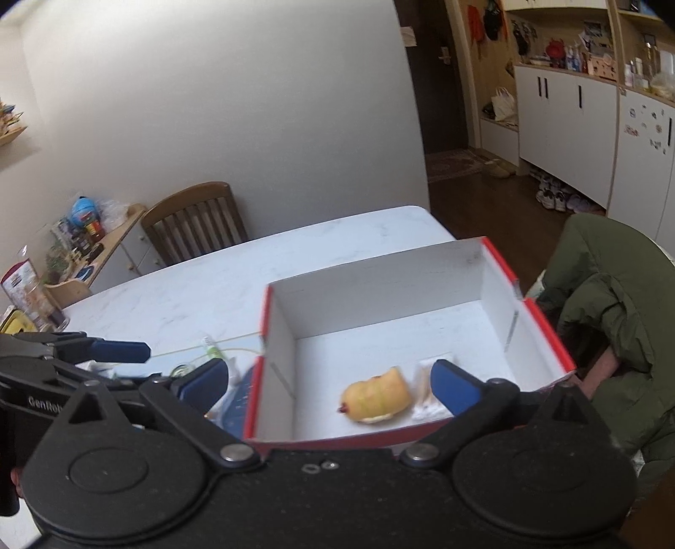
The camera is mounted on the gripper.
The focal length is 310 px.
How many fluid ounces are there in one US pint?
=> There are 16 US fluid ounces in one US pint.
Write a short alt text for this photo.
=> A gripper reaches towards a bread-like item in a box on a white table in a home.
What's the distance from my viewpoint to pixel [175, 234]? [m]
=> about 1.29 metres
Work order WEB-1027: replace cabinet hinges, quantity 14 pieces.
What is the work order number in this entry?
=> The work order number is WEB-1027.
what is distance between the packet at [425, 405] and pixel [164, 126]
[m]
=> about 1.33 metres
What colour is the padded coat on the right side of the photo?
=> Dark olive green
Is pixel [300, 188] nearer to the point the photo was taken from than the packet at [425, 405]?
=> no
How far into the scene is pixel [164, 126], counting from the camera? [m]
=> about 1.04 metres
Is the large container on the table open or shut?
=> It is open at the top, so its contents can be seen.
